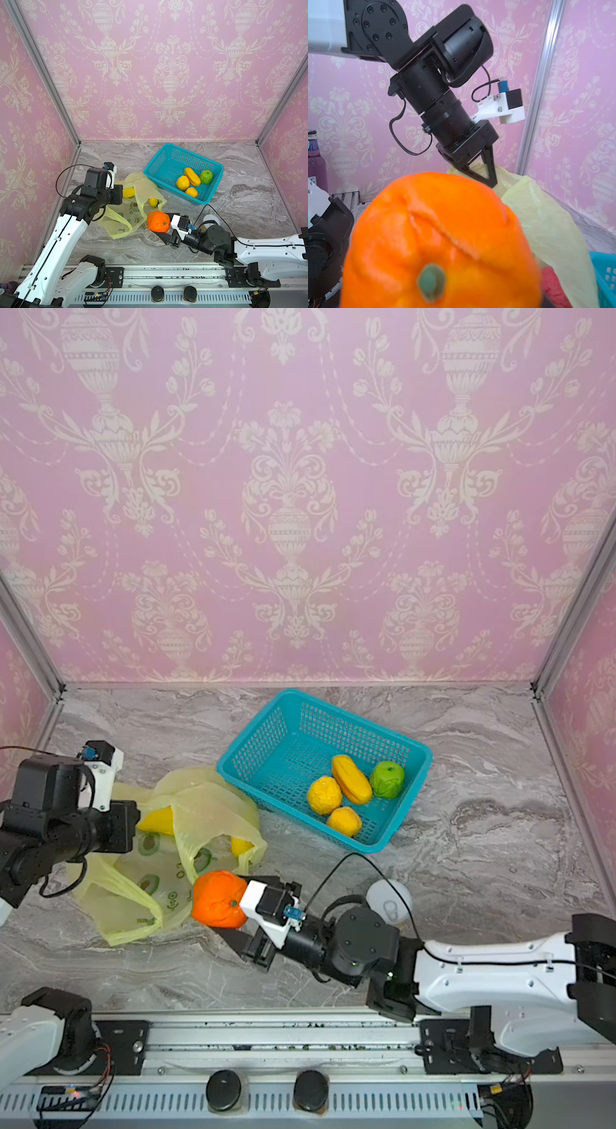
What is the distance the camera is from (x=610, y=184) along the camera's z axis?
616 millimetres

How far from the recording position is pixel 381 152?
581 millimetres

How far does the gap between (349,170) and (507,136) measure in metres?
0.65

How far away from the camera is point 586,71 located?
0.66 m

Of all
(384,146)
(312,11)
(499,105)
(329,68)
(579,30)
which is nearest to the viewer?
(312,11)

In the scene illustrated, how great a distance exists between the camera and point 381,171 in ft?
1.98

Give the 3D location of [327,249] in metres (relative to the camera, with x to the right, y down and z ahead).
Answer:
(-0.200, 0.133, 0.245)

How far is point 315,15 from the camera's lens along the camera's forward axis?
16.0cm

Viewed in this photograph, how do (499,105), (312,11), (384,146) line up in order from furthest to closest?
(384,146)
(499,105)
(312,11)

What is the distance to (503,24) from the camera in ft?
2.12

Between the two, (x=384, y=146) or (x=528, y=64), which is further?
(x=528, y=64)

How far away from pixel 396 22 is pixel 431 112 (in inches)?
3.87

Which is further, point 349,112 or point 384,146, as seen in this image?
point 384,146

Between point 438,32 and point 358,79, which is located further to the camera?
point 358,79

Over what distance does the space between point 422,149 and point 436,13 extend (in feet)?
1.36

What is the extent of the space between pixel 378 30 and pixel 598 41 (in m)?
0.73

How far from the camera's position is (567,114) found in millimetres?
719

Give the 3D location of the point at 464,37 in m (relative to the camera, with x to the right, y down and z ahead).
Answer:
(0.003, -0.128, 0.206)

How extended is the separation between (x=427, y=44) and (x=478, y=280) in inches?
8.73

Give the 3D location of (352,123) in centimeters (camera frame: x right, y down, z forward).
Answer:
(-34.2, -8.8, 51.4)

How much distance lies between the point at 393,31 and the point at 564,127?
2.377ft

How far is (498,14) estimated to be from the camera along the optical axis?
24.58 inches

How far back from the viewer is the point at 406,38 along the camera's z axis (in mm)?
186
